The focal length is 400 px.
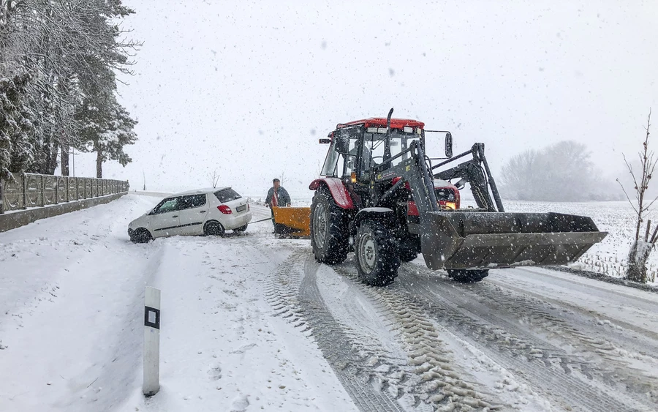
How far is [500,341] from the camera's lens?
12.1 feet

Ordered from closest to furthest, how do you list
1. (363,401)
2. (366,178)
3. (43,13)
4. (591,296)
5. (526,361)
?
(363,401) → (526,361) → (591,296) → (366,178) → (43,13)

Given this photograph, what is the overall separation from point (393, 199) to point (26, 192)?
525 inches

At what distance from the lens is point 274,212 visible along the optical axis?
10.7 m

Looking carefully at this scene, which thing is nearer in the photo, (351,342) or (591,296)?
(351,342)

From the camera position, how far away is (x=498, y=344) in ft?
11.9

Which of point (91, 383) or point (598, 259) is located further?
point (598, 259)

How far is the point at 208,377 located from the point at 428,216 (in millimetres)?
2738

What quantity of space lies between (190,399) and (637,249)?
277 inches

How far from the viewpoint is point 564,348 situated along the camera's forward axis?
3516 millimetres

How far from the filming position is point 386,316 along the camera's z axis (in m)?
4.35

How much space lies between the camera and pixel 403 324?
13.4ft

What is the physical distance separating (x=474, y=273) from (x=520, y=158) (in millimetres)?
58207

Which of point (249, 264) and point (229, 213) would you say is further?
point (229, 213)

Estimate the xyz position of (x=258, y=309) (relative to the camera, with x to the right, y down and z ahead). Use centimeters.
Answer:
(-81, 118, 454)

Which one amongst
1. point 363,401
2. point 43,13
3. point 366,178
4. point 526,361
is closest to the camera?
point 363,401

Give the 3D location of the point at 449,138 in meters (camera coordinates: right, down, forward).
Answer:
(1.78, -1.00, 5.85)

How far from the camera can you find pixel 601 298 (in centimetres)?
518

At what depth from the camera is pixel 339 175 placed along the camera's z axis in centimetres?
730

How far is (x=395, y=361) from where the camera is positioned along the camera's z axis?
3.29 metres

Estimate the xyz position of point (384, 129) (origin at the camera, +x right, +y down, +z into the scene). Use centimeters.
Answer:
(93, -126, 656)

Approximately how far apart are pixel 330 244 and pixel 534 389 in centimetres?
430

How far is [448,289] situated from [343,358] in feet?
8.87
